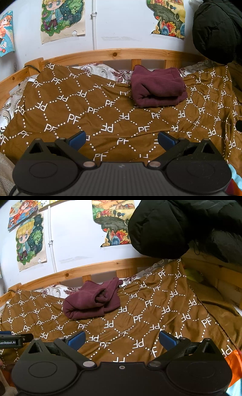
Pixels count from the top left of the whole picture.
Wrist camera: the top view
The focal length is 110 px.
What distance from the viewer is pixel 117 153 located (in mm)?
265

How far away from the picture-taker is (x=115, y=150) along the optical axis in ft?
0.888

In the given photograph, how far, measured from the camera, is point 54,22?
404 mm

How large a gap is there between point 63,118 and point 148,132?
24.5 centimetres

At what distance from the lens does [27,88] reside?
0.273 metres

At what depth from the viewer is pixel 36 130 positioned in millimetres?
227

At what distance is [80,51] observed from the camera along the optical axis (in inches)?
20.77

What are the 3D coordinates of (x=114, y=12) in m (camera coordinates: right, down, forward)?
(-0.038, -0.483, 0.447)

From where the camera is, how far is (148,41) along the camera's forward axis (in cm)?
55.4

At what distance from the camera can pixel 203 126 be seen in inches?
12.48

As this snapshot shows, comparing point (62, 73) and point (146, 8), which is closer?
point (62, 73)

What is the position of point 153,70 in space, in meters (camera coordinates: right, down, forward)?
(0.165, -0.179, 0.557)

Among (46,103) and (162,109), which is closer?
(46,103)

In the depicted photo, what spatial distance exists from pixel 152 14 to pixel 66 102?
629 millimetres

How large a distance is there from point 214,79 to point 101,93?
20.87 inches

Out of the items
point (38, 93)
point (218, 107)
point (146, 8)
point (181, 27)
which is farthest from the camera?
point (181, 27)

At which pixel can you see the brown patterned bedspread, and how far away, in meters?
(93,105), 0.372 meters

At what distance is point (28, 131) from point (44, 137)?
0.191 feet

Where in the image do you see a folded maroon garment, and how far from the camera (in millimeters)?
(157, 87), 335 millimeters
